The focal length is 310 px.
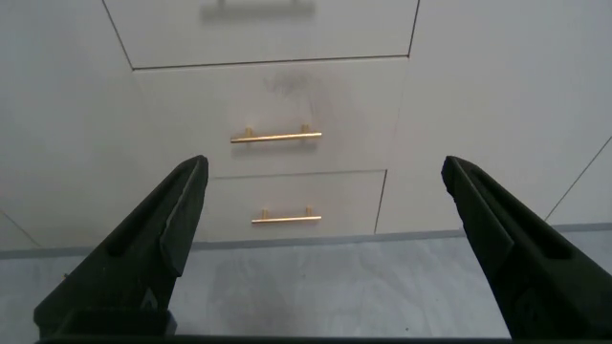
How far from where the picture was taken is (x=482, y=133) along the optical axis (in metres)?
0.54

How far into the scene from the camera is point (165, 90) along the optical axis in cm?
45.8

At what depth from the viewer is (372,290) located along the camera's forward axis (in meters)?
0.70

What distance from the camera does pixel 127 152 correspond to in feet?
1.78

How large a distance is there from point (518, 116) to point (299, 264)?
53.9 centimetres

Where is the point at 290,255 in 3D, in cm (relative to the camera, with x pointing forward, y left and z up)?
(77.0, 3.4, -20.6)

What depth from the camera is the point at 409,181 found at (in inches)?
24.70

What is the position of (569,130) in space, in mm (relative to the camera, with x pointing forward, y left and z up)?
(548, -470, 73)

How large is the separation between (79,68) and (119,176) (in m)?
0.22

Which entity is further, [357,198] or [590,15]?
[357,198]

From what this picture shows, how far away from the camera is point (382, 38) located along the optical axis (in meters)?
0.42

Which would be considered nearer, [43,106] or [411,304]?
[43,106]

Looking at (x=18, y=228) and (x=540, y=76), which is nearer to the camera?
(x=540, y=76)

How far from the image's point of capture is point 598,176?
2.124ft

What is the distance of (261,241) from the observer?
78.3 cm

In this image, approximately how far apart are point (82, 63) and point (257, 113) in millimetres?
245

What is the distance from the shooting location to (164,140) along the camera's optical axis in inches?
20.65

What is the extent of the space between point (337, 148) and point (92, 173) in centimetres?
45.6

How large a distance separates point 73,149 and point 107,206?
0.16 m

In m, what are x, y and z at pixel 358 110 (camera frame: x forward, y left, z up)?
(0.496, -0.086, 0.097)

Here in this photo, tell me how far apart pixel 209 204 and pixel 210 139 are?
18.0 cm
